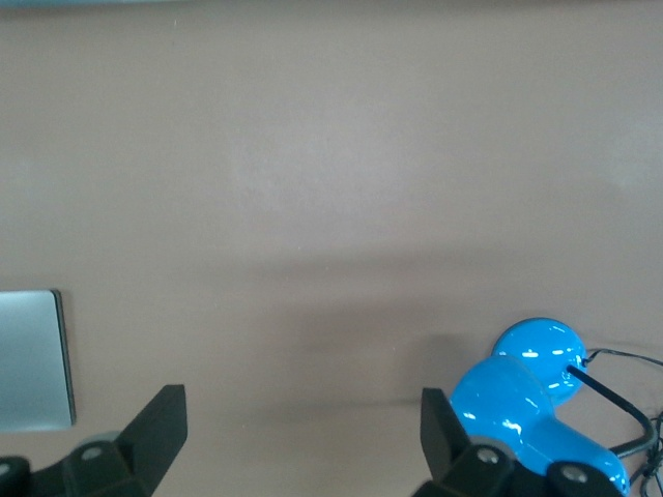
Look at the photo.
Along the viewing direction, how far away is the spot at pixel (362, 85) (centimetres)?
~55.2 centimetres
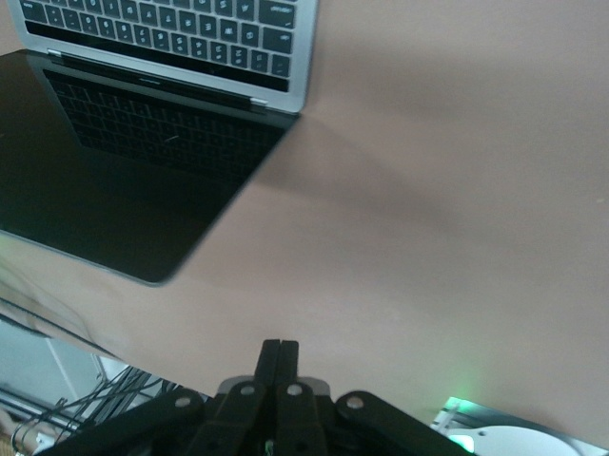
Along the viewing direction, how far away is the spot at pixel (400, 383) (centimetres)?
~49.9 centimetres
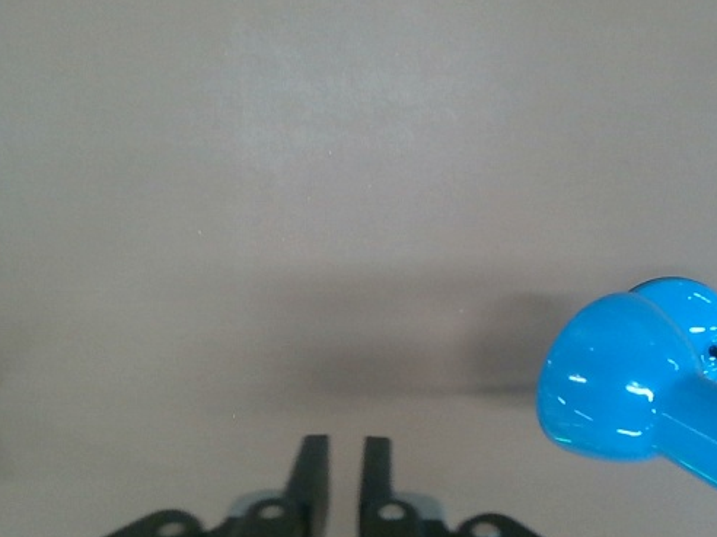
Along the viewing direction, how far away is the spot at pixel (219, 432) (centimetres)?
~59.1 centimetres
